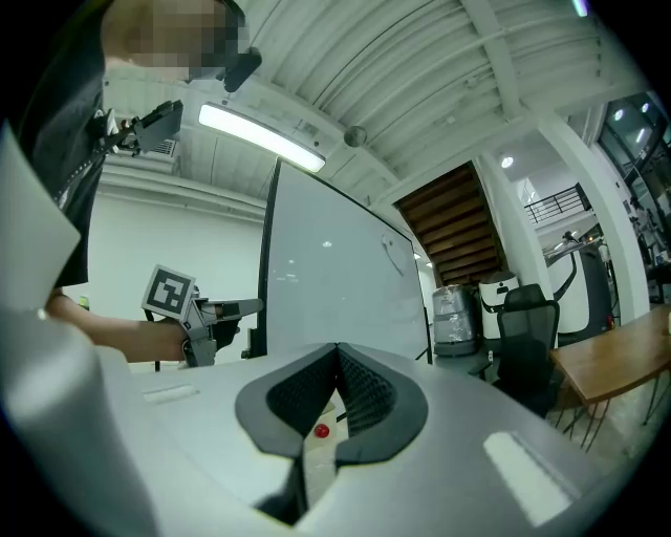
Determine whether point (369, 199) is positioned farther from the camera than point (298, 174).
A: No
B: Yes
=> B
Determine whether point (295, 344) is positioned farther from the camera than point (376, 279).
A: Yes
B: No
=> B
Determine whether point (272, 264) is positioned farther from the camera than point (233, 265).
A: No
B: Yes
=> A
